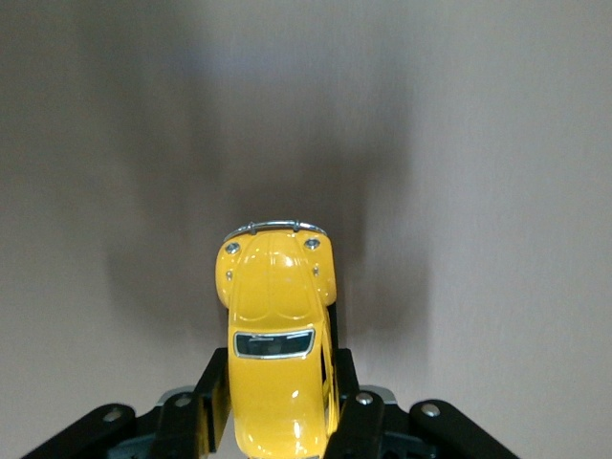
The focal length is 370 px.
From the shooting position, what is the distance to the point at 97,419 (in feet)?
0.343

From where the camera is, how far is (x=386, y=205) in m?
0.152

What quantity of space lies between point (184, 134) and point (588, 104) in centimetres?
16.0

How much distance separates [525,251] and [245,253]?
11.5 centimetres

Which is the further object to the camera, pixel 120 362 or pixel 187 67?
pixel 120 362

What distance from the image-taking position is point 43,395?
17.3cm

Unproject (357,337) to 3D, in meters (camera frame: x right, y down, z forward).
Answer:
(0.021, 0.047, 0.163)

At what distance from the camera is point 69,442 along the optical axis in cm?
9.5

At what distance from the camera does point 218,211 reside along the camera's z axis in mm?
156

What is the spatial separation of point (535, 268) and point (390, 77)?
3.90 inches

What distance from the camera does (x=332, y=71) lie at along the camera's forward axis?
0.474 feet

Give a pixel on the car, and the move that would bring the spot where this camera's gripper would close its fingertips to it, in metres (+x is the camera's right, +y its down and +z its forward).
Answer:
(277, 335), offset (0.000, -0.025, -0.039)

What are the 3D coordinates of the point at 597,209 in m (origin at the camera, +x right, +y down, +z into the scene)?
(0.117, -0.009, 0.149)

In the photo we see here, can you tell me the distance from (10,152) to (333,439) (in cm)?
16.9

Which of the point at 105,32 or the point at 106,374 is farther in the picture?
the point at 106,374

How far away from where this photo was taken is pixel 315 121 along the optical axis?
148 mm

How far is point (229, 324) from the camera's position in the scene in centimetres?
12.9
